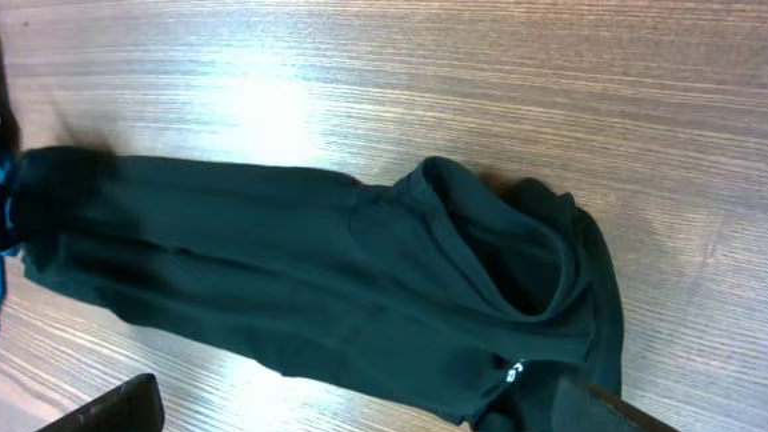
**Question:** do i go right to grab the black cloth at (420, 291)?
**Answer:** Yes.

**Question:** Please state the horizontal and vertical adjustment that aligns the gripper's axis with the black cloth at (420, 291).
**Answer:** Shift 36 mm to the right and 90 mm down.

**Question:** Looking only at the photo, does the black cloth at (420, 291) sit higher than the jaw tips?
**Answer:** Yes.

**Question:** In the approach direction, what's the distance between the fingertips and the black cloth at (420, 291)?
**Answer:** 192 mm from the fingertips.

